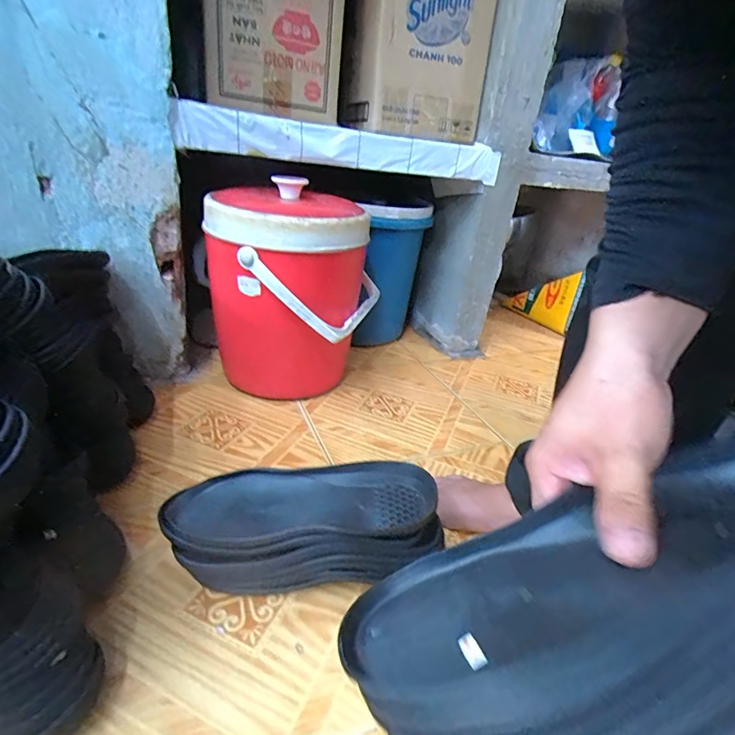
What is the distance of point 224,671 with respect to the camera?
383 millimetres

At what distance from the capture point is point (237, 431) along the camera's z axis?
0.679 m

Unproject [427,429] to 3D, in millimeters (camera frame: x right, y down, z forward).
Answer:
(102, 105, 747)

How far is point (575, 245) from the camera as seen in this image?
1473mm

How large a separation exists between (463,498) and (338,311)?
1.252ft

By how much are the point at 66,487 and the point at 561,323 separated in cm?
113.3

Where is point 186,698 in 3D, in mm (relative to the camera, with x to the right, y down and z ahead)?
(-148, 272, 362)

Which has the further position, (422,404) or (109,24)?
(422,404)

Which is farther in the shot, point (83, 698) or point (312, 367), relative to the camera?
point (312, 367)

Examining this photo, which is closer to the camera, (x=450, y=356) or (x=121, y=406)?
(x=121, y=406)

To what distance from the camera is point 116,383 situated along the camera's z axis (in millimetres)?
561

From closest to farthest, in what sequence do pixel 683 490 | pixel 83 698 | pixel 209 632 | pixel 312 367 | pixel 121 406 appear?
pixel 683 490
pixel 83 698
pixel 209 632
pixel 121 406
pixel 312 367

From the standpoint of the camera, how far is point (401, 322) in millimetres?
1034

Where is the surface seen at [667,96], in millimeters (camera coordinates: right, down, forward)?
(199, -179, 292)

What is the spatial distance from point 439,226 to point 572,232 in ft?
2.287

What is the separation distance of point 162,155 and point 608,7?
1.223 m

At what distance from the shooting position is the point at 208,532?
16.95 inches

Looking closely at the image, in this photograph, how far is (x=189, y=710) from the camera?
13.99 inches

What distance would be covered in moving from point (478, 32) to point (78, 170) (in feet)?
2.333

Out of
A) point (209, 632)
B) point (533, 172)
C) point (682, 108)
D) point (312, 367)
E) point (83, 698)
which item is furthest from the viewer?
point (533, 172)

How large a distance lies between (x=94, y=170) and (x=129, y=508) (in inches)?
18.12

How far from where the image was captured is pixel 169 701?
35.8cm

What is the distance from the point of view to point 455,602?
8.91 inches
